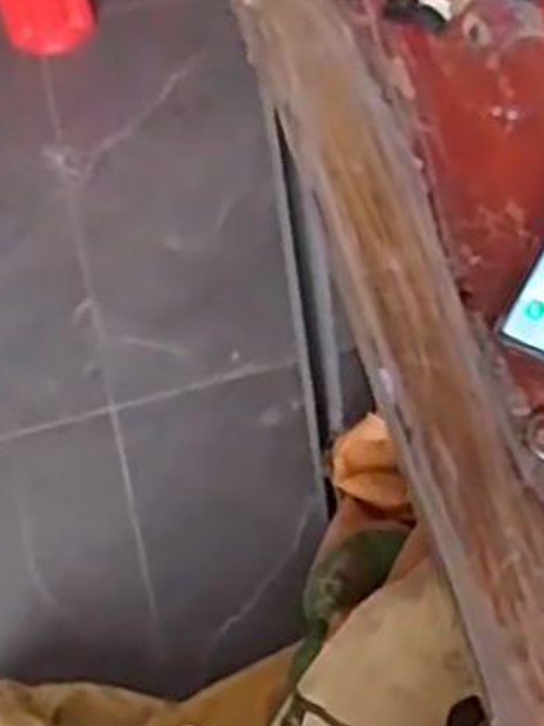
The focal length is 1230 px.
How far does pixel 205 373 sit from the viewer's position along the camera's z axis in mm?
1459

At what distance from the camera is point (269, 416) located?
1.408m

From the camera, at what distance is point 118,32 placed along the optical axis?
1921 mm

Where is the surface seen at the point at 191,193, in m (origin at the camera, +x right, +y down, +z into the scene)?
(-0.101, -0.218, 1.630)

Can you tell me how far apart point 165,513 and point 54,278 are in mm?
388

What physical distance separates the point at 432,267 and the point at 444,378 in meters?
0.069

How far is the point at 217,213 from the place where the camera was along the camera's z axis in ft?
5.247

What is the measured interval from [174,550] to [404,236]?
0.773 m

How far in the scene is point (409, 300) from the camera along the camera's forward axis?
1.815ft

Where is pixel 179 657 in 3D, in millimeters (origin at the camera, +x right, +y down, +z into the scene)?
(-89, 289, 1216)

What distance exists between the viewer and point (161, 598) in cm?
125.3

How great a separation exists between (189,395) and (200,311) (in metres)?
0.121

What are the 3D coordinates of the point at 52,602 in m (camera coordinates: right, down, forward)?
(-0.216, 0.240, 1.258)

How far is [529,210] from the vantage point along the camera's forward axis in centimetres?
60.6

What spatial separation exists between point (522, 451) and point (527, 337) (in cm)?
6.5

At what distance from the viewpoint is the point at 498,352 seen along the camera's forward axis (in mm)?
547

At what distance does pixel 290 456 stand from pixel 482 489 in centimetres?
87.8

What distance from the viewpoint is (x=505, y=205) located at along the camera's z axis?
0.611 meters
